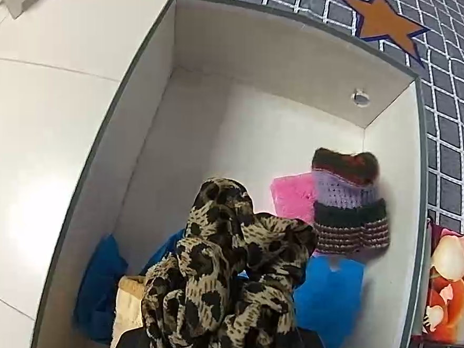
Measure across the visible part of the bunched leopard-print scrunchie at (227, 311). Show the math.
True size ~ 4.4 cm
Edge pixels: (143, 296), (294, 328)
Size in pixels = sqrt((294 - 143)**2 + (328 - 296)**2) = 154 px
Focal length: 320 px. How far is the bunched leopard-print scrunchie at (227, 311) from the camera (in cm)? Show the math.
Depth = focal length * true size / size in pixels = 320 * 4.4 / 154 = 9.1 cm
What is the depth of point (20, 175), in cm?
81.7
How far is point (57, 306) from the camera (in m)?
0.15
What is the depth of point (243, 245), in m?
0.09
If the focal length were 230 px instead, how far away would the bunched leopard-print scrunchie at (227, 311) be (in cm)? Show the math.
Depth = focal length * true size / size in pixels = 230 * 4.4 / 154 = 6.6 cm
